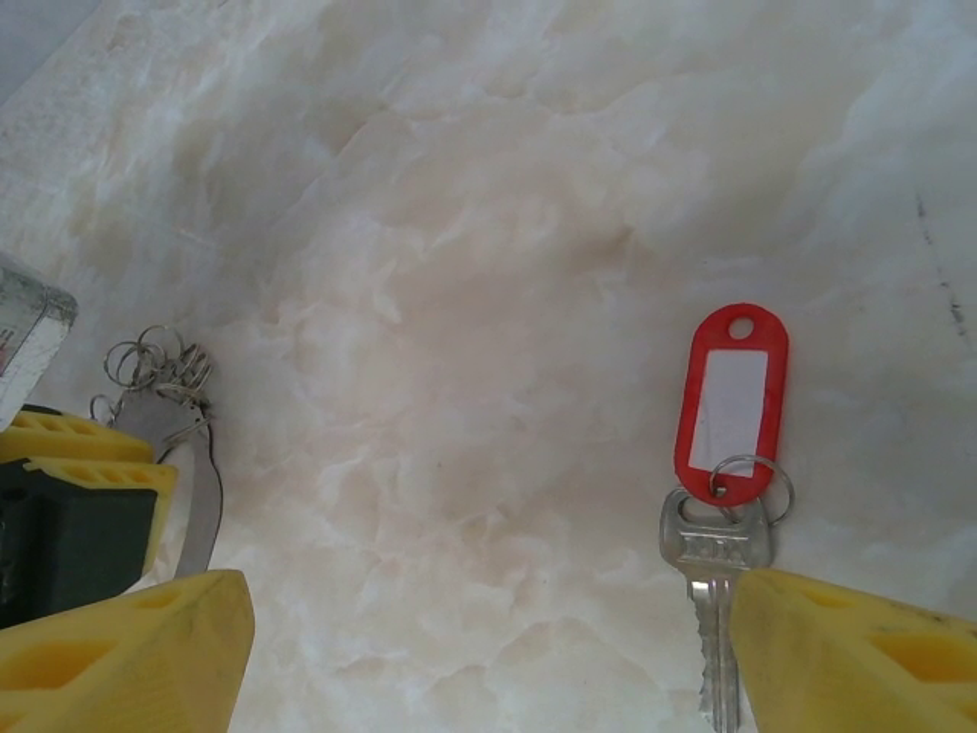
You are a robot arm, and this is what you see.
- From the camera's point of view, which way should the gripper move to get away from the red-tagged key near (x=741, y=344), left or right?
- Left
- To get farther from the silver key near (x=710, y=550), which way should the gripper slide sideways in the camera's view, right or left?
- Left
